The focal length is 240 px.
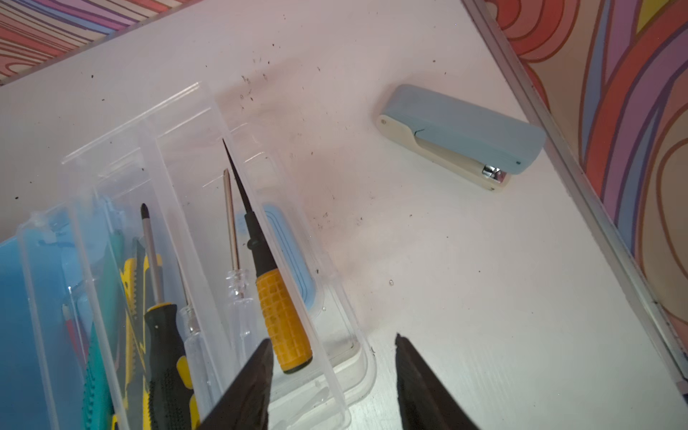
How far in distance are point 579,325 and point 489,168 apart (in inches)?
6.53

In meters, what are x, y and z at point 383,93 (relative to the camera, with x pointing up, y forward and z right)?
(0.143, 0.305, 0.067)

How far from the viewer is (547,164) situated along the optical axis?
26.5 centimetres

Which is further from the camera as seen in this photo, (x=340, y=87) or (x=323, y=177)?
(x=340, y=87)

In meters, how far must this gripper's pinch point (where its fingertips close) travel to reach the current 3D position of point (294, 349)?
0.05

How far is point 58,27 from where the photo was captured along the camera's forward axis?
1.225 feet

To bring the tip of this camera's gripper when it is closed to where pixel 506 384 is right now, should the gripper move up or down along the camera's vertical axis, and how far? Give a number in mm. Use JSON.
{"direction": "down", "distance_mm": 103}

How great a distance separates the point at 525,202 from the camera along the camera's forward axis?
0.26m

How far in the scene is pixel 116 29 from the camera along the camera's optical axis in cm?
39.7

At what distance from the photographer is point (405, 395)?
8.1cm

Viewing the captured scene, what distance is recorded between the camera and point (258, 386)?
0.07 m

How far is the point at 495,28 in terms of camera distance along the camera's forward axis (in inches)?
13.60

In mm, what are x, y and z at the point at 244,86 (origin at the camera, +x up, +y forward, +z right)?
(164, 330, -117)

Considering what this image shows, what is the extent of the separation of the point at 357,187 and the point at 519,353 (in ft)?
0.74

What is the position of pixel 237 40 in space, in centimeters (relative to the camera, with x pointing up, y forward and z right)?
(23.4, 34.7, -13.3)

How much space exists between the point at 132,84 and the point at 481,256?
512 millimetres

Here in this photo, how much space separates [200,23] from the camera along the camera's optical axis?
361 millimetres

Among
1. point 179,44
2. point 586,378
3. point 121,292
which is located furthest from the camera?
point 179,44

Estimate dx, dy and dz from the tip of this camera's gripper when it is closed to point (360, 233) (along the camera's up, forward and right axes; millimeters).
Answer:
(30, 181, 35)

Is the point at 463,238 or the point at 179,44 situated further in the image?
the point at 179,44

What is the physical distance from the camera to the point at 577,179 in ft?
0.98

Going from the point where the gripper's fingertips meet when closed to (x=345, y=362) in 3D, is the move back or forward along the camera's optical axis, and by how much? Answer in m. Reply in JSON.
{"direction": "forward", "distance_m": 0.157}

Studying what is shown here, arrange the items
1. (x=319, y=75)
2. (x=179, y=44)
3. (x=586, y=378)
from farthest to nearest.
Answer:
1. (x=179, y=44)
2. (x=319, y=75)
3. (x=586, y=378)

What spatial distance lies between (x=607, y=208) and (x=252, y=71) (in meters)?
0.47

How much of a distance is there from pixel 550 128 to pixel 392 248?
26.8cm

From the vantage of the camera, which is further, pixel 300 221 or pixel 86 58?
pixel 86 58

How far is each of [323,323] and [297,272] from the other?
59mm
